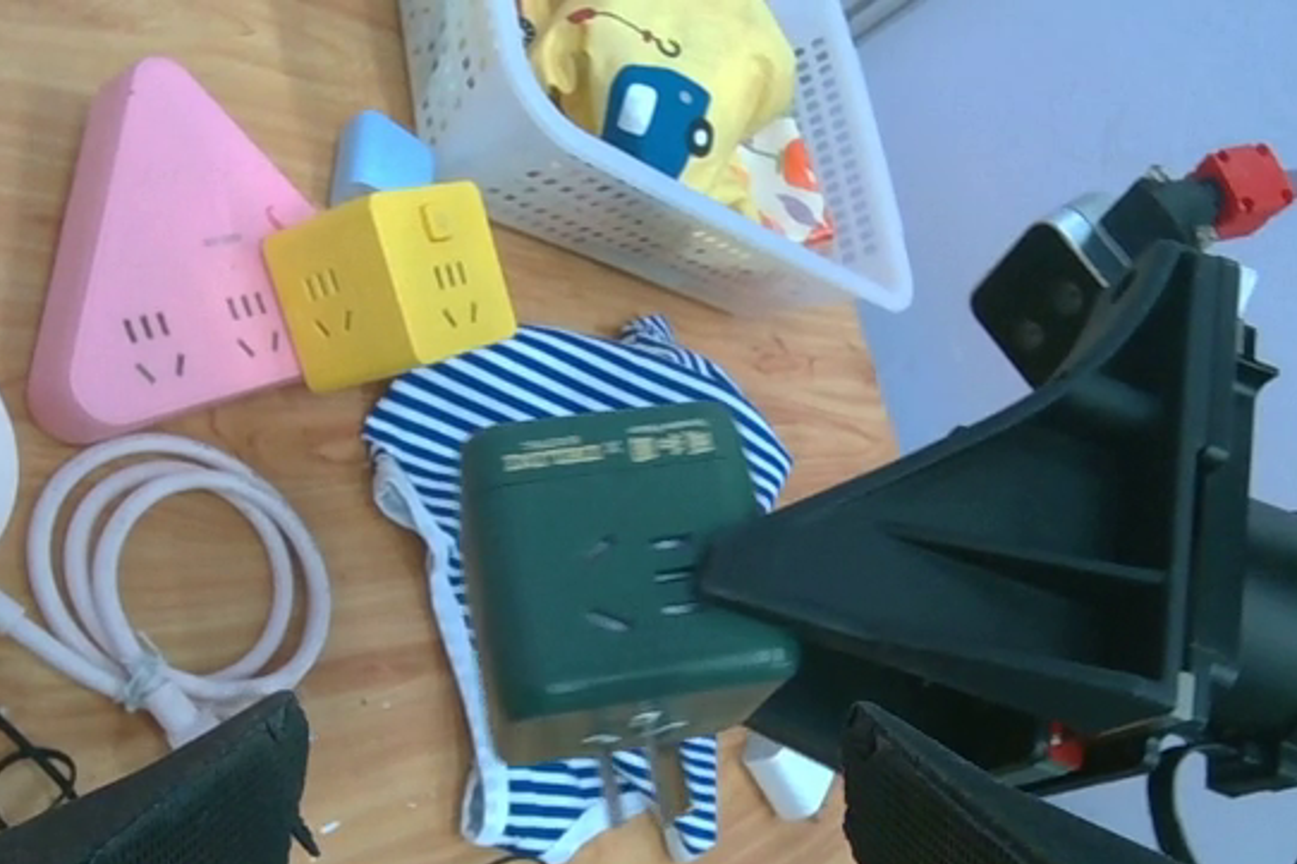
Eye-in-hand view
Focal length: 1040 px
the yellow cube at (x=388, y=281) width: 8.0 centimeters
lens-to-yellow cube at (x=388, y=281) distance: 34.7 centimeters
